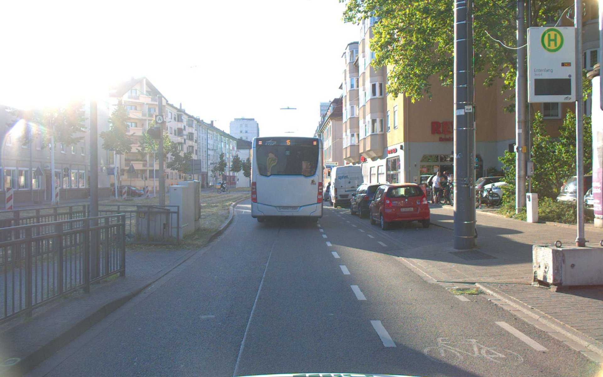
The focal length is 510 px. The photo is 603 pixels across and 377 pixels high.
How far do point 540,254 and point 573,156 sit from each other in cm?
1749

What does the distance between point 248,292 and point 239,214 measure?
18291mm

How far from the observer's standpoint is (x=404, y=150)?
34460 millimetres

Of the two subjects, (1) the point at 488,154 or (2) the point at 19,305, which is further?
(1) the point at 488,154

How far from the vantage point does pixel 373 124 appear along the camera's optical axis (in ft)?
139

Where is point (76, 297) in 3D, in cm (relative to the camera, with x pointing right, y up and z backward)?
(-288, -134, -636)

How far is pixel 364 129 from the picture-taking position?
45.0 meters

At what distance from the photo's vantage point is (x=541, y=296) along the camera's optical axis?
6.79 metres

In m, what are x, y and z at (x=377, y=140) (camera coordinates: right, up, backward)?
(5.78, 3.43, -41.08)

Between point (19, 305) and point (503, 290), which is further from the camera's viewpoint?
point (503, 290)

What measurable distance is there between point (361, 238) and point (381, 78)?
93.7 ft

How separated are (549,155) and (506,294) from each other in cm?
1764

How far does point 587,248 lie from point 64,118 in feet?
90.4

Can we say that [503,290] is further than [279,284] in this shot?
No

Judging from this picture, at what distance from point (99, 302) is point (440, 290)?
466 centimetres

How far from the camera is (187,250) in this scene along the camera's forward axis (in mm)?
11370

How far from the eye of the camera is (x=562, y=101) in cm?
742

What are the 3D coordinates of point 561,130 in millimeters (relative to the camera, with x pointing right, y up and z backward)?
(11177, 2299, -22201)

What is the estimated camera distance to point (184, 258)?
10.3 meters

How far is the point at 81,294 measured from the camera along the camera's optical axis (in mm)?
6508

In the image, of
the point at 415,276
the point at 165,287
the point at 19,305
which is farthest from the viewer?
the point at 415,276

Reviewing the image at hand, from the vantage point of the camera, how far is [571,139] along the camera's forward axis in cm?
2115

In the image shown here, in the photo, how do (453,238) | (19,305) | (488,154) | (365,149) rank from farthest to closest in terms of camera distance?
(365,149)
(488,154)
(453,238)
(19,305)
